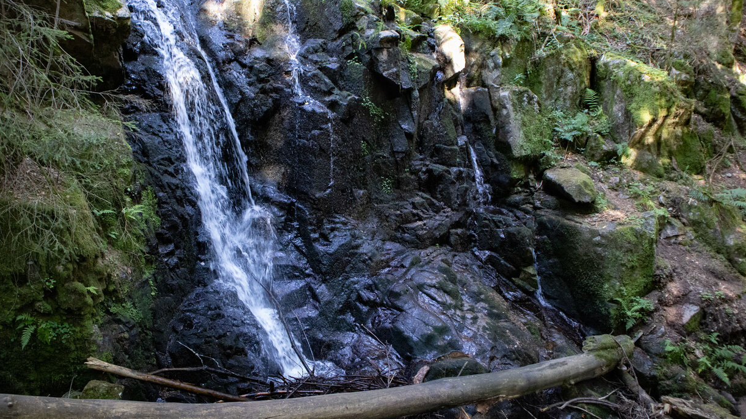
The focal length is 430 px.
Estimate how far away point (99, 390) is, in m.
3.479
